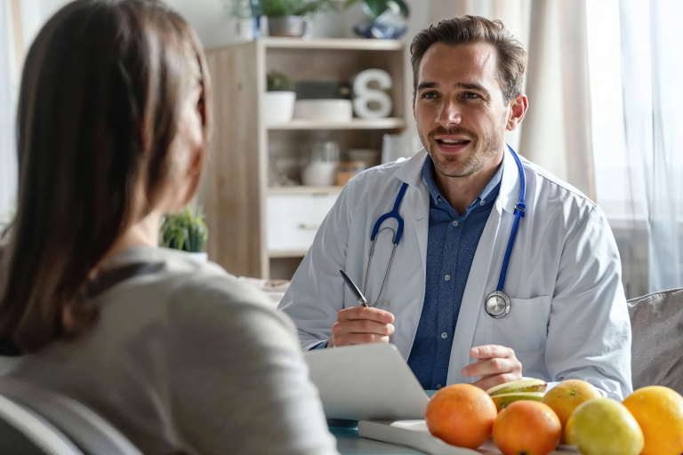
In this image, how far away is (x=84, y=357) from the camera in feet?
2.04

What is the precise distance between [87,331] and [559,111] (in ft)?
8.22

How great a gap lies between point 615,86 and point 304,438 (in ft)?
7.49

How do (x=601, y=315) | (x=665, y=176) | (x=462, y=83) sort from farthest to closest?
(x=665, y=176), (x=462, y=83), (x=601, y=315)

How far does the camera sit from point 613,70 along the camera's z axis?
8.39ft

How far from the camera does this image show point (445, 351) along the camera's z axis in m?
1.70

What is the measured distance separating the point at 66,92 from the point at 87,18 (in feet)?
0.22

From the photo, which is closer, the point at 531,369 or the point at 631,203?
the point at 531,369

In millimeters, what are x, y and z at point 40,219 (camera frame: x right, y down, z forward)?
(-256, -6, 648)

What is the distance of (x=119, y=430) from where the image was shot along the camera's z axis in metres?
0.61

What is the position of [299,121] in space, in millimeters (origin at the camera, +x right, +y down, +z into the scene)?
(-223, -560, 4020)

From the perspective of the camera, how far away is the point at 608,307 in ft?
5.12

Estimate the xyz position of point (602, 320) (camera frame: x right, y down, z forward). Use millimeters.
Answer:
(526, 187, 1536)

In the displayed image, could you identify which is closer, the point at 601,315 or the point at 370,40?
the point at 601,315

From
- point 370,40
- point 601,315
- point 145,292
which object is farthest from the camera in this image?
point 370,40

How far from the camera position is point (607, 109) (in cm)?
261

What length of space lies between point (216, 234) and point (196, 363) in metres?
3.68

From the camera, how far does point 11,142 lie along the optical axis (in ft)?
12.4

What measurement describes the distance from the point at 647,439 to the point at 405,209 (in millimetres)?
995

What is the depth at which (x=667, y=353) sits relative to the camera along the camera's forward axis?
5.56ft

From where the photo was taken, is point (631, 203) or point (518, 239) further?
point (631, 203)

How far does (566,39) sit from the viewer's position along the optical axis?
8.95ft

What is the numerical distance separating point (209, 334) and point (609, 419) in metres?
0.51
